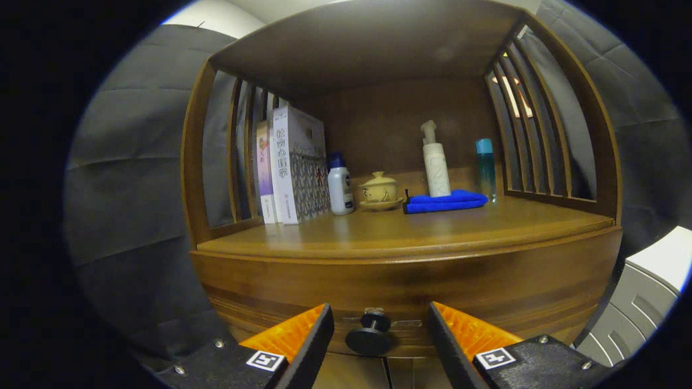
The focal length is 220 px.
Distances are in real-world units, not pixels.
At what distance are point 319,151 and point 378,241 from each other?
34.6 centimetres

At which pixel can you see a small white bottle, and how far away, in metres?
[340,185], 0.423 metres

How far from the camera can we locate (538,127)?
0.767 ft

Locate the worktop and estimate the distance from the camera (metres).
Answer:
(412, 235), 0.205 metres

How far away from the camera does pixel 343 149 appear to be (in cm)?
56.1

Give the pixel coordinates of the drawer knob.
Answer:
(370, 334)

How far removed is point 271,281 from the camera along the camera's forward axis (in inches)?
7.99

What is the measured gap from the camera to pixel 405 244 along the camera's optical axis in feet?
0.594

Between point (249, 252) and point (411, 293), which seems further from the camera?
point (249, 252)

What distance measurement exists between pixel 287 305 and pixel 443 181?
37.9 cm

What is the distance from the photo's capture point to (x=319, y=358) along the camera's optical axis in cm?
9.0

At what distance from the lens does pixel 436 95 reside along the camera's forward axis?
1.569ft

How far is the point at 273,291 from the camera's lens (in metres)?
0.202

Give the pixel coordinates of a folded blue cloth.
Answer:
[446, 201]

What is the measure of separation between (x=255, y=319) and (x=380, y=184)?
13.10 inches

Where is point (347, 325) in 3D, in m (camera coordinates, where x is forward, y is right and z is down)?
(0.175, -0.004, 0.144)

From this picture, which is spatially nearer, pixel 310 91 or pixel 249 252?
pixel 249 252

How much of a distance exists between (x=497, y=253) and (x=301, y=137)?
39.8 centimetres

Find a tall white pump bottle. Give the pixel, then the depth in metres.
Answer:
(436, 162), 0.418 metres

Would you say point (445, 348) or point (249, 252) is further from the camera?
point (249, 252)

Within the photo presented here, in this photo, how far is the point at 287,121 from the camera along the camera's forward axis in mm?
374

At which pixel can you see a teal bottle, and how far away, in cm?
(485, 165), 37.7 cm

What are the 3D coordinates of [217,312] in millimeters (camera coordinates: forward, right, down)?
(235, -200, 188)
